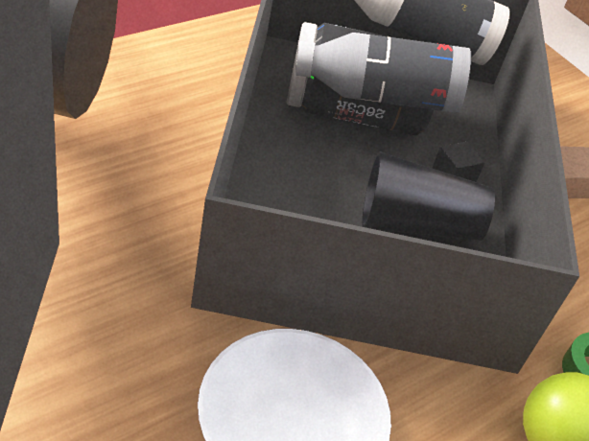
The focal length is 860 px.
Does the point at x=0, y=110 appear deeper in the image than the point at x=113, y=227? Answer: No
How far back from the lens is the cup located at x=425, y=200? (in millimeters) Answer: 707
Please tell me the depth of the cube located at x=459, y=161 as seen from the camera. (in millimeters) Answer: 785
